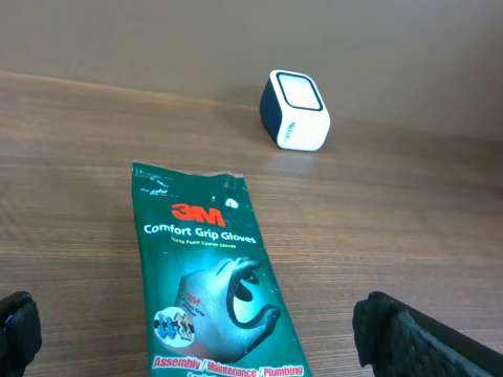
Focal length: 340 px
how much to nudge the hand left or right for the packet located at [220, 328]
[meters]
My estimate is 0.014 metres right.

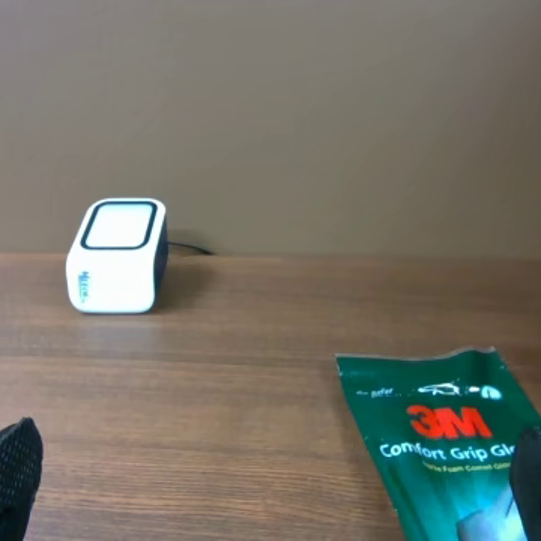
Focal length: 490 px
how much to nudge the hand left or right for the packet located at [442, 411]
[meters]
My estimate is 0.121 metres right.

